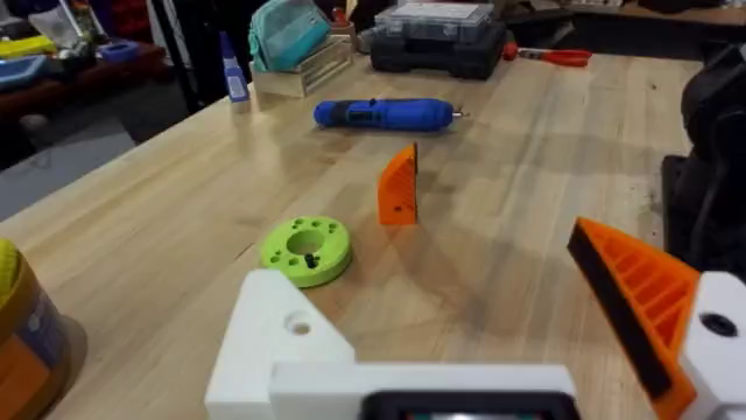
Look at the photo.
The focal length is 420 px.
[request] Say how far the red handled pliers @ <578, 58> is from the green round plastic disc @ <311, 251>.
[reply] 67.2 centimeters
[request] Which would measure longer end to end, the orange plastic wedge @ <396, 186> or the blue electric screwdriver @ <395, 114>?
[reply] The blue electric screwdriver
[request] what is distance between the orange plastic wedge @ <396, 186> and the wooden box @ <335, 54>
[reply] 50.9 centimeters
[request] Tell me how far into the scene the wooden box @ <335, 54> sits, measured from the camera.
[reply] 84.4 centimeters
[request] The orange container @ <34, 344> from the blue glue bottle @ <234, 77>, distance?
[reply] 55.6 centimeters
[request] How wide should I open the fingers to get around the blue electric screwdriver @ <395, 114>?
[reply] 4.1 centimeters
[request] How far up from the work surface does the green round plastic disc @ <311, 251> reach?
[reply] 2.9 centimeters
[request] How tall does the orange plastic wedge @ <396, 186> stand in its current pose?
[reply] 7.8 centimeters
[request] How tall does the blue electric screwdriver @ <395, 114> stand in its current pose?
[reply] 4.4 centimeters
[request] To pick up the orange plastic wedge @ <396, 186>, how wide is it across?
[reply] 3.8 centimeters
